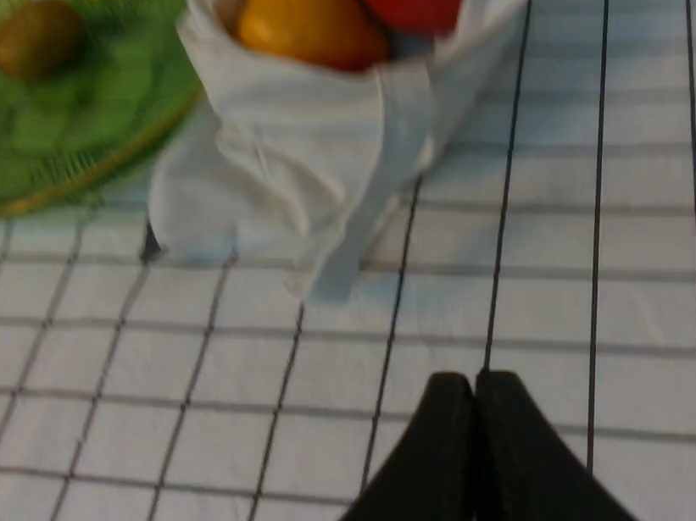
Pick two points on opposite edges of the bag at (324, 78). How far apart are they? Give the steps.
Actual size ≈ 15.5 cm
Opposite edges: (181, 40), (464, 116)
Size in pixels = √((464 - 181)² + (116 - 40)²) = 293 px
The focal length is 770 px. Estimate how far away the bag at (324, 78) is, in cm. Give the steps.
Distance = focal length · actual size / size in pixels = 770 · 15.5 / 293 = 40.7 cm
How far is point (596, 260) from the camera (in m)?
0.380
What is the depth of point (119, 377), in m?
0.392
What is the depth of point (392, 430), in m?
0.351
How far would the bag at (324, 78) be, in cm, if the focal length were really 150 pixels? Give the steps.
Distance = focal length · actual size / size in pixels = 150 · 15.5 / 293 = 7.9 cm
